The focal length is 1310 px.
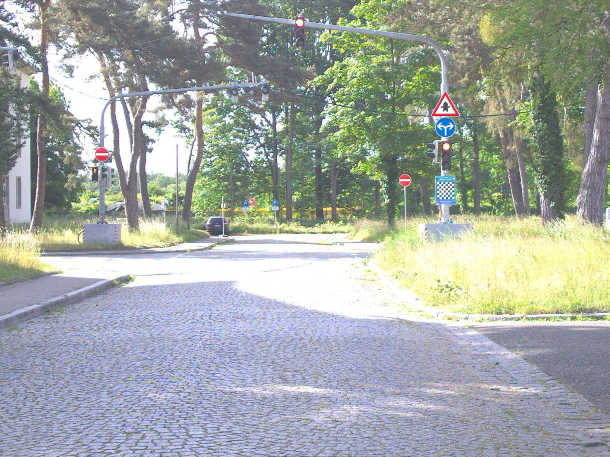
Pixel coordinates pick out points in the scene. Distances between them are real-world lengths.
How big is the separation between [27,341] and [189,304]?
230 inches

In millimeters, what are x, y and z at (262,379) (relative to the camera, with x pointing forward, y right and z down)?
(11686, -375, 1340)

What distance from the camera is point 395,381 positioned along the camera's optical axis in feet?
38.8

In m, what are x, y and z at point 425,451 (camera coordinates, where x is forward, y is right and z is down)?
(8.36, 0.77, 1.42)

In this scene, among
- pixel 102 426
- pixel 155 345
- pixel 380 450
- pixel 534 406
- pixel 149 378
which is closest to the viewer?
pixel 380 450

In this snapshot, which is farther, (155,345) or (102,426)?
(155,345)

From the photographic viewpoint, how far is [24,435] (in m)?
8.96

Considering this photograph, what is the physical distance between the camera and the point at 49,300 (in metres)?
21.6

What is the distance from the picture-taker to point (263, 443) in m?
8.56

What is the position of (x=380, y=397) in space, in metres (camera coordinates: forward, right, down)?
(10.60, 0.61, 1.37)

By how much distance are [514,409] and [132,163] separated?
5240 cm

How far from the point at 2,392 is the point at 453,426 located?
4.08 meters

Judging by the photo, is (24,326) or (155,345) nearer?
(155,345)

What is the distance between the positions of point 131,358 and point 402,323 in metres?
5.21

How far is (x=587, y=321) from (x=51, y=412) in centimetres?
1009

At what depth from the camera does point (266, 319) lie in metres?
18.0

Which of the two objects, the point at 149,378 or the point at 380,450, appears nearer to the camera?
the point at 380,450

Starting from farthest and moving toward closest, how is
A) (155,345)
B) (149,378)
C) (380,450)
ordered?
(155,345) > (149,378) > (380,450)

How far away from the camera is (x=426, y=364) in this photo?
13.1 metres

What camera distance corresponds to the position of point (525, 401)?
36.1 feet

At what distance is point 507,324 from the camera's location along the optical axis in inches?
723

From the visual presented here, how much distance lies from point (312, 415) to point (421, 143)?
2199 inches

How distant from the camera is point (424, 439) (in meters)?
8.84
